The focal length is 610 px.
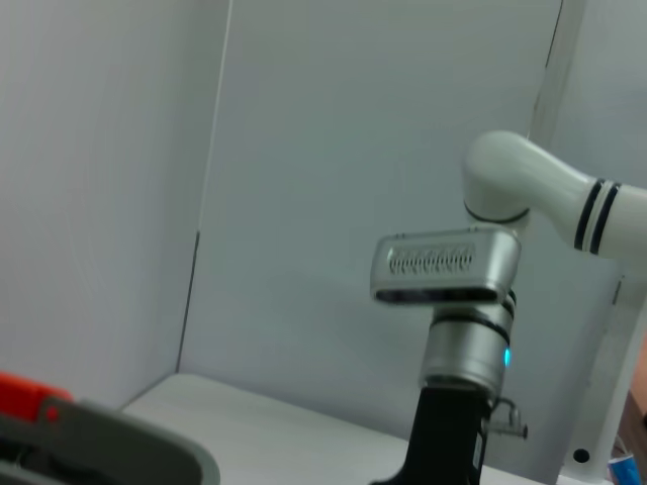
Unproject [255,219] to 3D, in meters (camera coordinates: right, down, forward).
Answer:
(-0.085, -0.036, 0.845)

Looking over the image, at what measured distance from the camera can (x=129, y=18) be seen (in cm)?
61.1

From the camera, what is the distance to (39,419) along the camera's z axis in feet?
1.276

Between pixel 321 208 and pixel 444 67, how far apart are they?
0.773 feet

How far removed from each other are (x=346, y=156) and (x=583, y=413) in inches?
18.66

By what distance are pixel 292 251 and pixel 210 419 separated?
244 mm

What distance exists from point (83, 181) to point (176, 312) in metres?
0.307

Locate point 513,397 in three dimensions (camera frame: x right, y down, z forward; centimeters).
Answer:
(26.4, 20.4, 83.6)

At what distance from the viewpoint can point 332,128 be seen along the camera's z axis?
80.3cm

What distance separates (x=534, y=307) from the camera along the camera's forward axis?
81.1 centimetres

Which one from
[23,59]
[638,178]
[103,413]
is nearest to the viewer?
[103,413]

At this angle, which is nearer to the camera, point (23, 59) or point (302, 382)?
point (23, 59)

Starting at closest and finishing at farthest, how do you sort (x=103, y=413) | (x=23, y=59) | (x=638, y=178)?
(x=103, y=413)
(x=23, y=59)
(x=638, y=178)

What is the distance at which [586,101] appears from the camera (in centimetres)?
74.5

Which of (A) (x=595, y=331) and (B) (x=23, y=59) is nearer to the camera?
(B) (x=23, y=59)

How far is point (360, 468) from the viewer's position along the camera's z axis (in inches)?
28.83

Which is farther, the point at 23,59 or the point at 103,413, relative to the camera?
the point at 23,59

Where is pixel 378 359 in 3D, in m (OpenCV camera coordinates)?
(0.086, 0.157, 0.856)

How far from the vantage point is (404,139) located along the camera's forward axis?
789 mm

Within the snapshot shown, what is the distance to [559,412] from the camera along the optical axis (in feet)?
2.734

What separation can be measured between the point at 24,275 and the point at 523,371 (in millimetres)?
619

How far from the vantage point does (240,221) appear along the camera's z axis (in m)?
0.849

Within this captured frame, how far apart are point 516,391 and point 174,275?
19.07 inches
